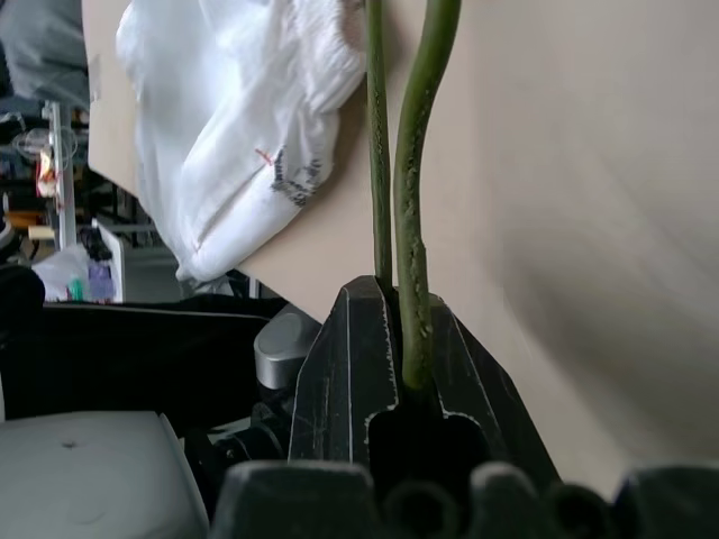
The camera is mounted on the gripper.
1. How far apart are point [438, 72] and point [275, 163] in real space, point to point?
about 0.13 m
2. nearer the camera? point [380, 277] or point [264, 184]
point [380, 277]
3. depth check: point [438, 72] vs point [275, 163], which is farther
point [275, 163]
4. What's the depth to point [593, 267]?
about 0.11 m
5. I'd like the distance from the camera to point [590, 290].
about 0.11 m
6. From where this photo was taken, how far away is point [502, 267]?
about 0.13 m
